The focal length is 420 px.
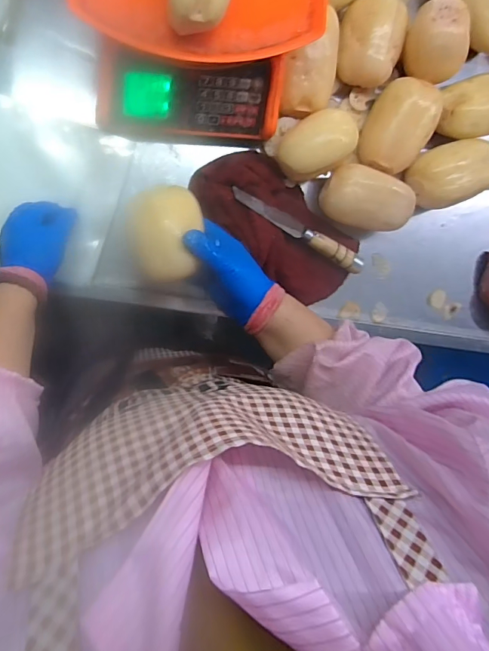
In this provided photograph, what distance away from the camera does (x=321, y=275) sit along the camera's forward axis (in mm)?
606

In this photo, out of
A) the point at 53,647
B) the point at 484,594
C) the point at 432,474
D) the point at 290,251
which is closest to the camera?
the point at 53,647

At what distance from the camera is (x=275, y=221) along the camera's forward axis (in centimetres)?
56.5

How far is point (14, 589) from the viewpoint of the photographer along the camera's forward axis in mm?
223

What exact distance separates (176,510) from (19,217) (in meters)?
0.384

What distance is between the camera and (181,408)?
0.312 meters

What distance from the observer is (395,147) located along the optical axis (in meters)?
0.562

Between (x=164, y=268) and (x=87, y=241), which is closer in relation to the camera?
(x=164, y=268)

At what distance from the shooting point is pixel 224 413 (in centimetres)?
28.9

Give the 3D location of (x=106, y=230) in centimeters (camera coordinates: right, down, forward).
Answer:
(-18.4, -12.8, 52.2)

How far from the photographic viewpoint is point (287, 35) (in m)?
0.441

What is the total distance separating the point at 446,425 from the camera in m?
0.299

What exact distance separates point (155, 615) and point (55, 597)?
0.171 feet

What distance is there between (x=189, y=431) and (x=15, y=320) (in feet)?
0.798

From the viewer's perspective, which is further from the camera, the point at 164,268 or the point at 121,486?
the point at 164,268

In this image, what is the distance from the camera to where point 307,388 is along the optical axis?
1.474ft

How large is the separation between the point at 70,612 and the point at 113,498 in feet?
0.178

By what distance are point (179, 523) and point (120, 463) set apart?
6.3 centimetres

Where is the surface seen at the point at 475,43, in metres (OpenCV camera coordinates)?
(0.326, -0.410, 0.599)

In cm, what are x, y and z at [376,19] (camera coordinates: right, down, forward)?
(16.6, -39.0, 50.3)

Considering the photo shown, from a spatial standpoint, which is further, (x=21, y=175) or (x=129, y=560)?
(x=21, y=175)

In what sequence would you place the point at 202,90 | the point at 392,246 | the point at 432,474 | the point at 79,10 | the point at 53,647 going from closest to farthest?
the point at 53,647
the point at 432,474
the point at 79,10
the point at 202,90
the point at 392,246

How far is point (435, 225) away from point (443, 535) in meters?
0.501
